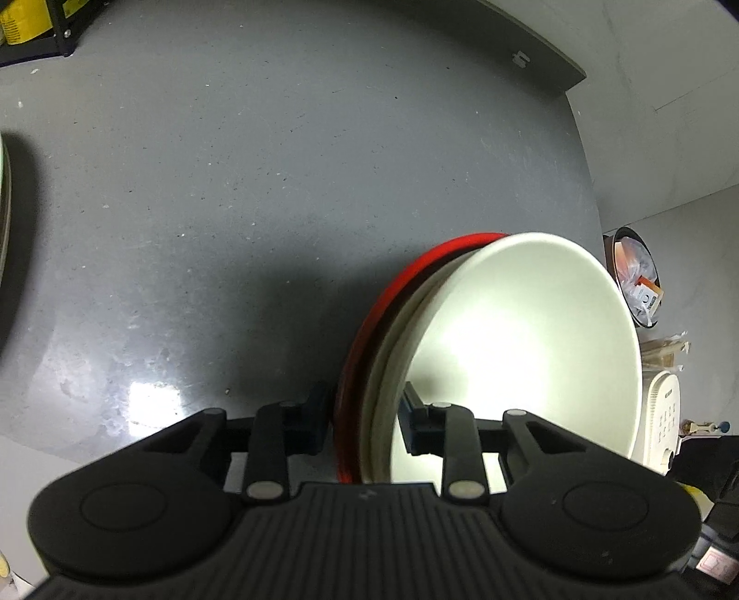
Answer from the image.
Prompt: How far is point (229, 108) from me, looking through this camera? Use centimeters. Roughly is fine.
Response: 19 cm

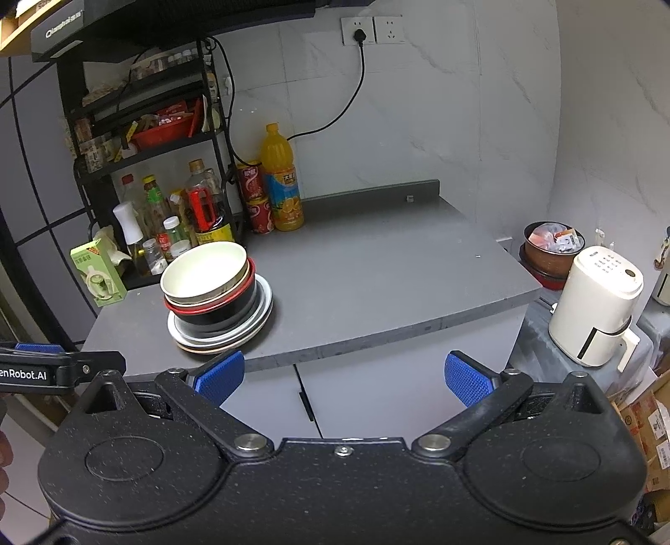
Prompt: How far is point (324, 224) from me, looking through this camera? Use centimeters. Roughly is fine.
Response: 82 cm

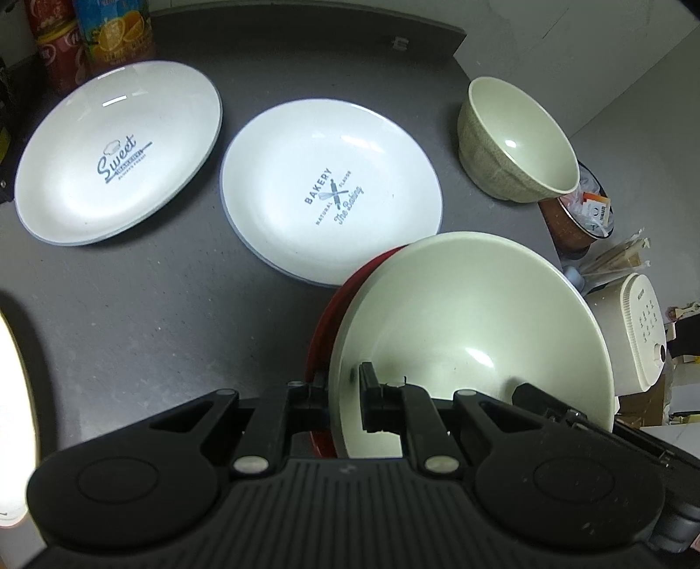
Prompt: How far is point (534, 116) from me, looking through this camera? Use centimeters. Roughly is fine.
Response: 29 cm

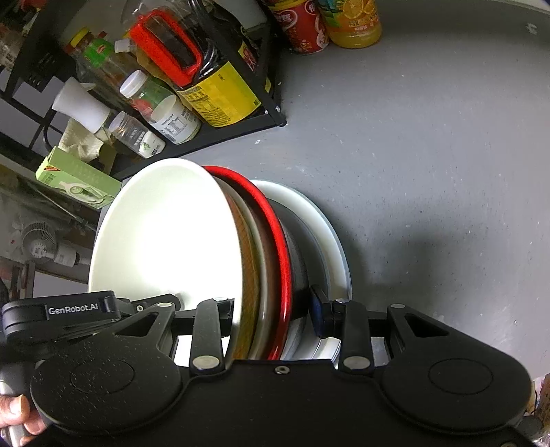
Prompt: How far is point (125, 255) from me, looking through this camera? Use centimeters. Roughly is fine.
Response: 16 cm

